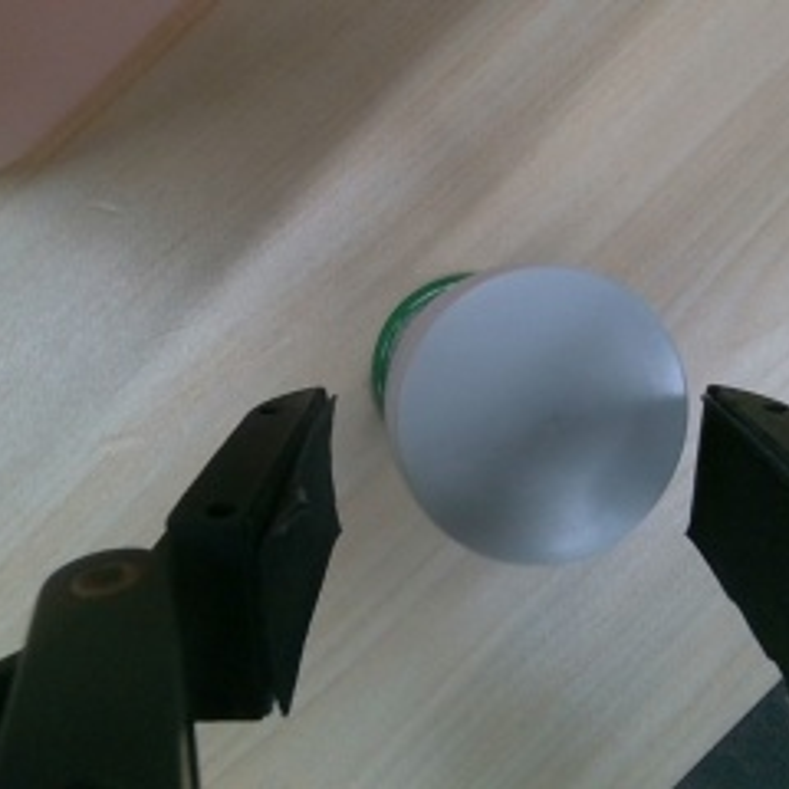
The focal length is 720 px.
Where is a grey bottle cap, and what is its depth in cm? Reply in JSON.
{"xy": [537, 399], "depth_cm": 9.3}
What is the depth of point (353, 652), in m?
0.154
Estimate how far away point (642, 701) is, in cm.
16.9
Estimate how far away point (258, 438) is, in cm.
8.7
